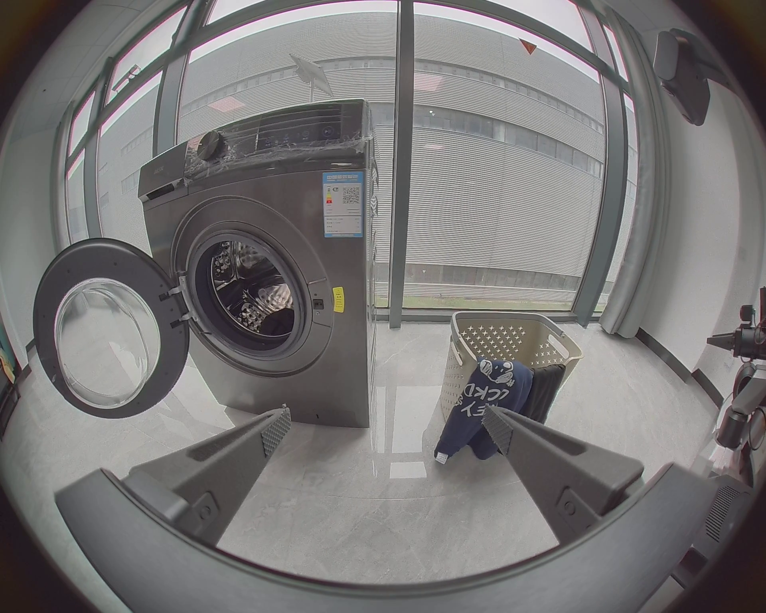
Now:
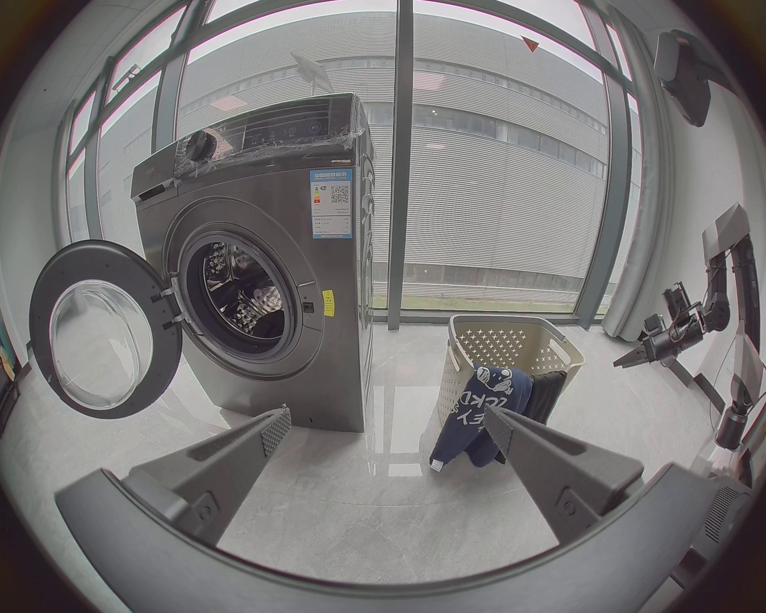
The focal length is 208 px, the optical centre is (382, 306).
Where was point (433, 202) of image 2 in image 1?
[433, 202]
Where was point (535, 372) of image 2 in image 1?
[535, 366]
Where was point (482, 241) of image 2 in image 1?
[481, 240]
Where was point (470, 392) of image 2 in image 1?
[474, 384]
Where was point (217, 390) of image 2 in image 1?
[222, 388]
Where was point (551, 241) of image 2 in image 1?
[548, 240]
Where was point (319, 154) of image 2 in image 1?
[331, 157]
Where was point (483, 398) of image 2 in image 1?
[486, 390]
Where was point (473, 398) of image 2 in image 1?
[476, 390]
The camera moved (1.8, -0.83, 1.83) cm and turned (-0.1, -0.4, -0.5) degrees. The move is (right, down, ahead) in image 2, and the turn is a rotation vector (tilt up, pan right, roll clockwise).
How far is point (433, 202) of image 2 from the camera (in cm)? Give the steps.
In image 1: (433, 202)
Lens distortion: too large to triangulate
Estimated depth: about 99.9 cm
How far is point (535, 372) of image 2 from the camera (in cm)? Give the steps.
In image 1: (535, 366)
Lens distortion: too large to triangulate
Estimated depth: about 61.6 cm
